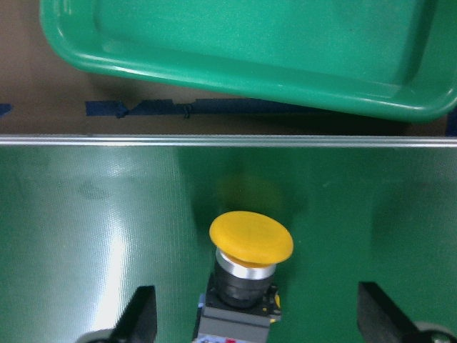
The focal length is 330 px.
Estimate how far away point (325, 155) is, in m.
0.161
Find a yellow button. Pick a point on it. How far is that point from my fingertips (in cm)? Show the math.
Where the fingertips would meet: at (254, 291), depth ≈ 16.0 cm
Yellow button: at (251, 237), depth ≈ 15.5 cm
Ahead = object depth - fingertip depth = 15.5 - 16.0 = -0.5 cm
Right of the fingertips ≈ -0.2 cm
Down from the fingertips ≈ -2.7 cm
Total distance = √(ahead² + right² + down²) = √((-0.5)² + (-0.2)² + (-2.7)²) = 2.8 cm
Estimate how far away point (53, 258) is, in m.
0.178
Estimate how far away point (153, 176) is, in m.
0.166
